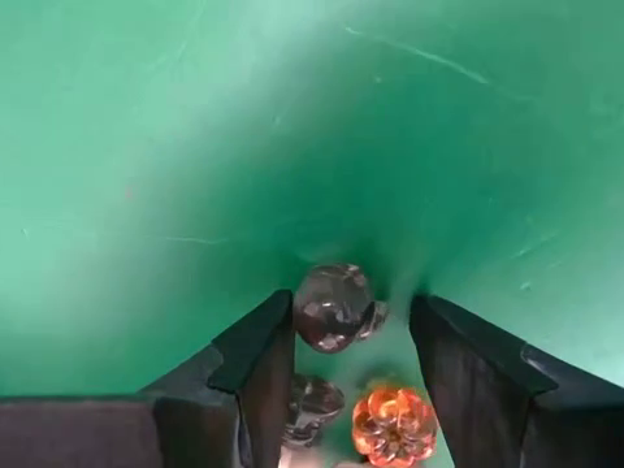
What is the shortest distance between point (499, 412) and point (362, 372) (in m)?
0.051

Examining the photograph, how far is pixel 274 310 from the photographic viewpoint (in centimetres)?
9.1

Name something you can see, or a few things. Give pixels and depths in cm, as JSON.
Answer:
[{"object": "orange pumpkin", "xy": [393, 421], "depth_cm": 11.1}, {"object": "dark trinket", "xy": [334, 308], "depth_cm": 9.2}]

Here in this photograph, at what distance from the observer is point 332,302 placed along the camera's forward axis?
0.092 metres

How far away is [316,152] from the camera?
9.0cm

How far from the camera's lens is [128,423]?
3.6cm

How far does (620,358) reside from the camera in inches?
4.17

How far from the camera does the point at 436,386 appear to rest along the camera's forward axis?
0.090 metres

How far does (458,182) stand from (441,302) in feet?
0.089

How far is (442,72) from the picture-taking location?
0.082 metres

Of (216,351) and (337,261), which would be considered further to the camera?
(337,261)

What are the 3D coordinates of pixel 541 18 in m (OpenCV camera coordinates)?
(0.043, -0.040, 0.077)

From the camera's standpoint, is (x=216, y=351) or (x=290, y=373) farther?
(x=290, y=373)

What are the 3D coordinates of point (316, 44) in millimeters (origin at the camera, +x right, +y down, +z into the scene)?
(1, -37, 82)

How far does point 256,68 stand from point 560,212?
7.2 centimetres

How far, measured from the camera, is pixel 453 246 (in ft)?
0.317

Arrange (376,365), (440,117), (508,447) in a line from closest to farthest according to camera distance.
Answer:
(508,447) < (440,117) < (376,365)
